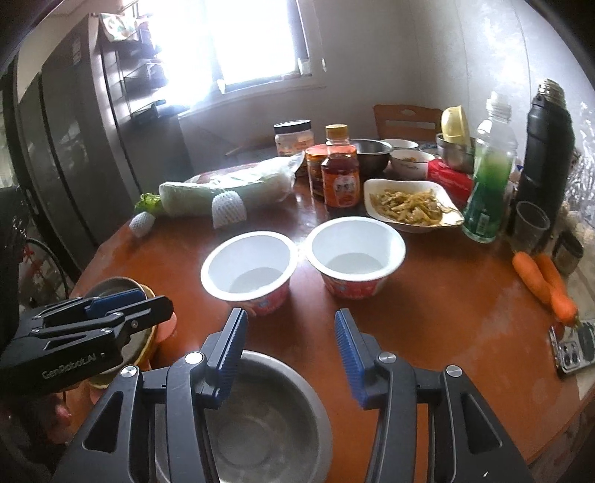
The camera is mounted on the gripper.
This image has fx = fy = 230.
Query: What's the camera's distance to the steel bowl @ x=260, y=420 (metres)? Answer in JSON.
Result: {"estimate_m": 0.159}
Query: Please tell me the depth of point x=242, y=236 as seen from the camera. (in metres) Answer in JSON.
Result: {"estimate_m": 0.283}
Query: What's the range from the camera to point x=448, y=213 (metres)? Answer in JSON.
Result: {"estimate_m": 0.312}
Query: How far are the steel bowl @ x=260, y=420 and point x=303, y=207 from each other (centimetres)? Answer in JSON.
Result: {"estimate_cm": 35.6}
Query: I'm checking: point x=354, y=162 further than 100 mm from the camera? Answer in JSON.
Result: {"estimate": true}
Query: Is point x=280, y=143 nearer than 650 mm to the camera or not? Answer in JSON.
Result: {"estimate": true}
